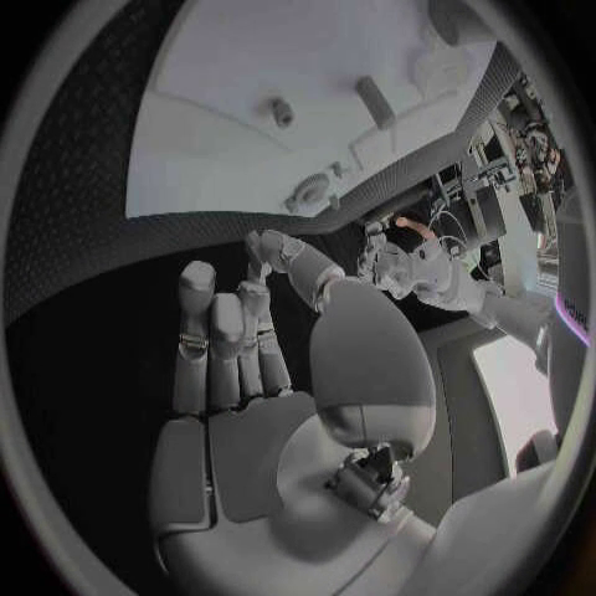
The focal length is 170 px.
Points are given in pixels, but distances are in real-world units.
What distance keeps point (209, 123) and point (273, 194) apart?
0.152m

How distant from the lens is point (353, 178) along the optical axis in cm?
28.8

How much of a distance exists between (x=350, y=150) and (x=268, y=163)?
0.123 m

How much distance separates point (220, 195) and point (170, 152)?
0.085m

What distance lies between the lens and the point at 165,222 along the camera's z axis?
0.511ft

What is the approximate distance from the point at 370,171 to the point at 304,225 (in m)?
0.236

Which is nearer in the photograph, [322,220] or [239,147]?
[239,147]

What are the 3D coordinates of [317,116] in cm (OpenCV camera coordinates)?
(2.1, -12.3, 10.9)

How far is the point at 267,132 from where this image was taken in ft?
0.346

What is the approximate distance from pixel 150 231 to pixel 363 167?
32.9 cm

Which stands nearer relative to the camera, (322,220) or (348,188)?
(348,188)

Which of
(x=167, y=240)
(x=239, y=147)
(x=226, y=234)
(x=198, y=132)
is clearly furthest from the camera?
(x=226, y=234)

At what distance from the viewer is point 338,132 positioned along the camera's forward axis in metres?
0.145

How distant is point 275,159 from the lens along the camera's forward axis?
0.519ft

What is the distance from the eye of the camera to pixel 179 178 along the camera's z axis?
0.113m

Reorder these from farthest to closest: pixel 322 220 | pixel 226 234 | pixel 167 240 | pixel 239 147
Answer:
pixel 322 220
pixel 226 234
pixel 167 240
pixel 239 147

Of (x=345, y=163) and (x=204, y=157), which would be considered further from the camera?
(x=345, y=163)

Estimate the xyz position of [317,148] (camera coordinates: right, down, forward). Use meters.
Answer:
(0.029, -0.142, 0.168)

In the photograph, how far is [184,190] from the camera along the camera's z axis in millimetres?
130

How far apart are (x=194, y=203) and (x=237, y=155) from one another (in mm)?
67

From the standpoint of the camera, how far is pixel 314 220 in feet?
1.591

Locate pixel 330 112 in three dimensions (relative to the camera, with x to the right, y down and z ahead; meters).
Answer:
(0.033, -0.129, 0.109)

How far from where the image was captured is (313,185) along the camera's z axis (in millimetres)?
229
